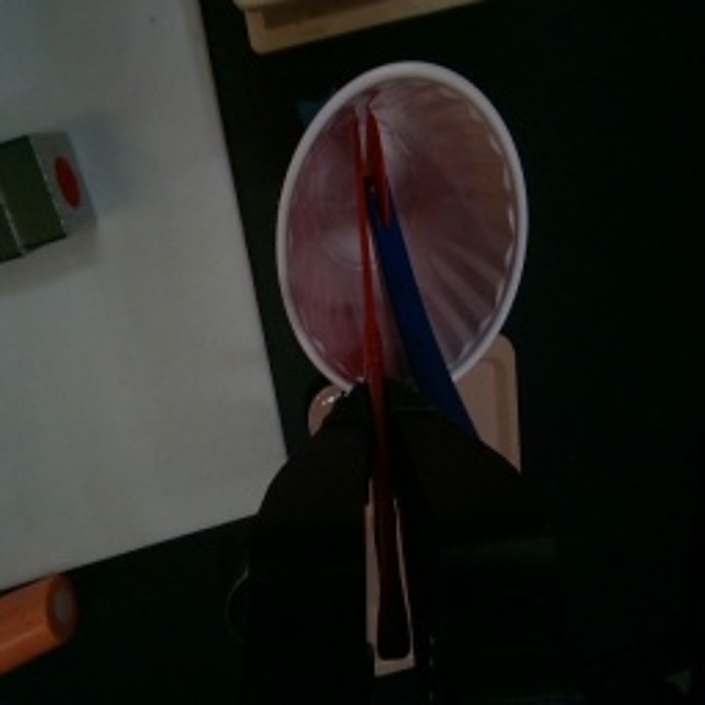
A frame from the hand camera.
How far away does the spot at <45, 28> sit from the point where this was shot? Measure in mm.
I'd say 223 mm.
How far does the camera sit from the spot at <315, 95>? Measure in mm.
252 mm.
how far the spot at <656, 95> from the spot at <97, 34>
Measure in mm.
344 mm
Give me the depth of the spot at <92, 106>. Measure in mm.
Estimated at 236 mm.
How far are the spot at <45, 28> and the spot at <42, 72> from each other? Measure in mm.
16 mm
Quick one: depth of the spot at <656, 95>? Measure in mm.
About 285 mm.
Looking at this photo, what's the depth of the spot at <42, 72>? Measure in mm.
Its depth is about 228 mm.
